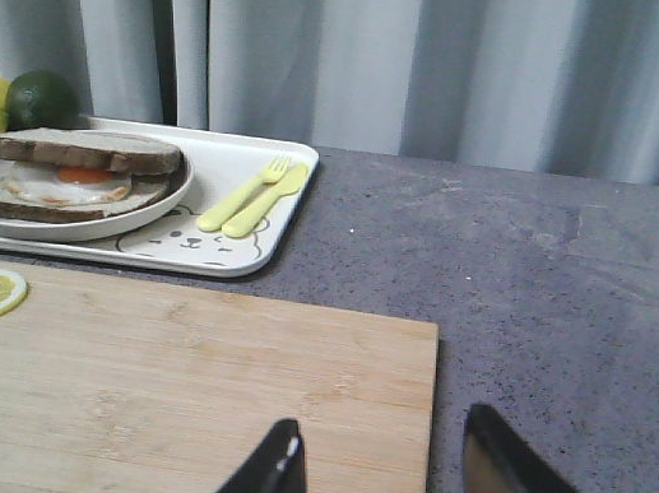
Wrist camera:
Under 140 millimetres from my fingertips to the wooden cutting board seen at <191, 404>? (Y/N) N.
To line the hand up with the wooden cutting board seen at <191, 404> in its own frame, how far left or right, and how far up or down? 107 millimetres to the left; 111 millimetres down.
